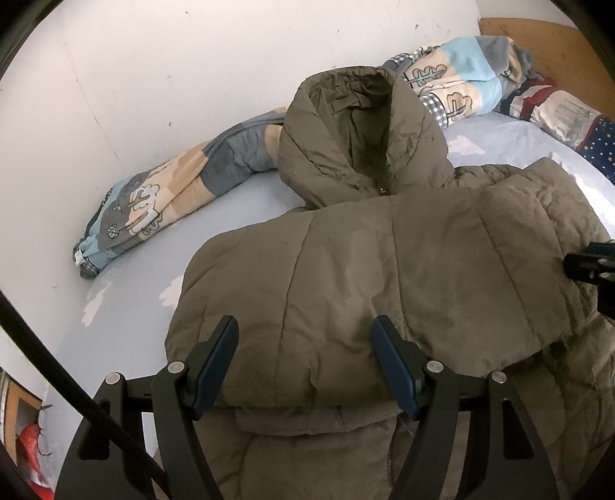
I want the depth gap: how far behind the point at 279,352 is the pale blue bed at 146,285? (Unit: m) 0.269
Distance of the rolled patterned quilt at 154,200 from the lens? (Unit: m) 0.525
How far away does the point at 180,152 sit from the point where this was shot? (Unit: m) 0.879
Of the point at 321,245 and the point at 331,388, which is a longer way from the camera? point at 321,245
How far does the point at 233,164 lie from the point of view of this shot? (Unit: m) 0.518
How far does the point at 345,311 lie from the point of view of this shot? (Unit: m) 0.127
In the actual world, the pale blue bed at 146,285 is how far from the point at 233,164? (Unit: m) 0.337
